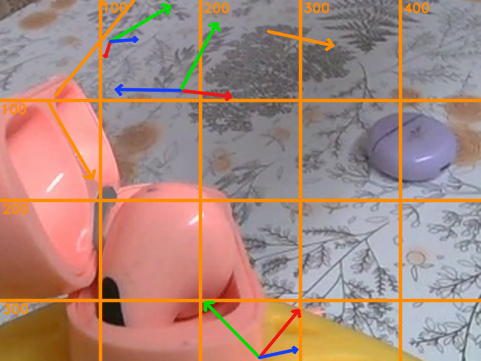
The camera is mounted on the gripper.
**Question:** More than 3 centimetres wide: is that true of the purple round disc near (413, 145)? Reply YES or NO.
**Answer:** YES

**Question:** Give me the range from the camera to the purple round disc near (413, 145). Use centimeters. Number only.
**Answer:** 34.7

